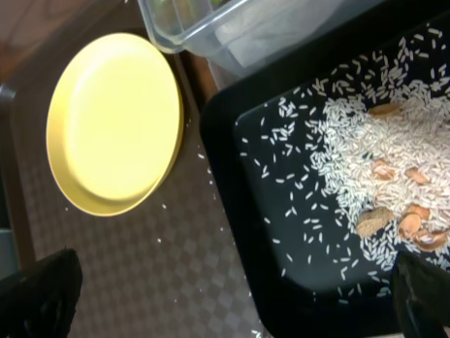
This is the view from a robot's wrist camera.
To turn away from the yellow plate at <114, 118>, should the wrist camera pan right or left?
Right

In a per-half count of items, which half's total, right or left, does the yellow plate at <114, 118> not add to?
Right

If you stood behind the camera looking the way it points, which hand would be on the side of the black tray at <303, 312>: left or right?
Right

